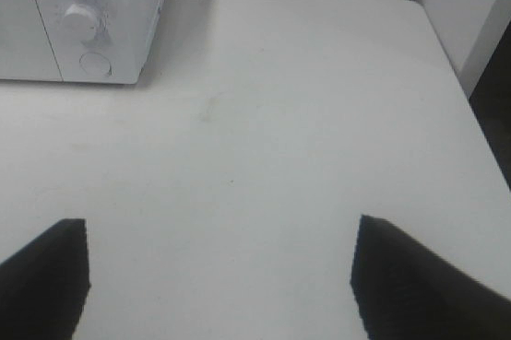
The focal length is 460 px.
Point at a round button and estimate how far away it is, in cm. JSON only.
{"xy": [95, 64], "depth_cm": 54.0}
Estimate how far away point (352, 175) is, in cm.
48.3
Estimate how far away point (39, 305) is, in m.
0.092
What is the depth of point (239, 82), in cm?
58.6
